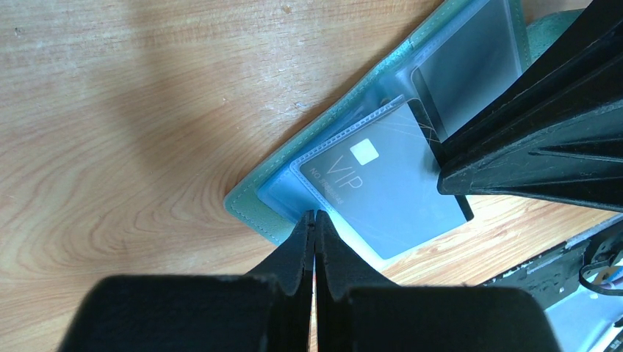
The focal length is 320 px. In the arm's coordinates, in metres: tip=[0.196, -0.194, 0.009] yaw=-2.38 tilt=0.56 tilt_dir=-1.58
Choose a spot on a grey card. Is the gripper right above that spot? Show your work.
Grey card: pixel (370, 172)
Going straight down, the gripper lands at: (308, 208)
Gap right in the picture ≈ 0.022 m
Gap up in the picture ≈ 0.023 m
Picture right, in the arm's axes = (cos(yaw), sin(yaw)) = (cos(-2.38), sin(-2.38)) = (-0.724, -0.690)
Picture up, in the arm's axes = (-sin(yaw), cos(yaw)) = (0.690, -0.724)
Move = gap right × picture right + gap up × picture up = 0.022 × (-0.724, -0.690) + 0.023 × (0.690, -0.724) = (0.000, -0.032) m
New position = tip + move = (0.196, -0.194) + (0.000, -0.032) = (0.196, -0.226) m
Distance to move = √(0.000² + (-0.032)²) = 0.032 m
Lined up (within 0.02 m)? 0.032 ≥ 0.02, so no
